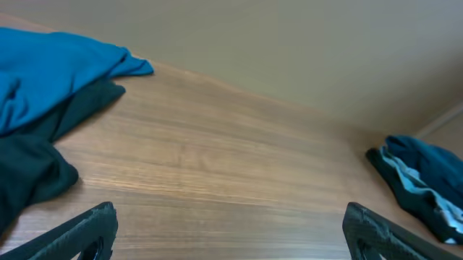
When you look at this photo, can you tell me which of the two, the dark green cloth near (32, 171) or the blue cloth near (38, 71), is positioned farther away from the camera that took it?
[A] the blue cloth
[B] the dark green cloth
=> A
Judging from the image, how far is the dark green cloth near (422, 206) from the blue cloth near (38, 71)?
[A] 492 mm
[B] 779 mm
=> B
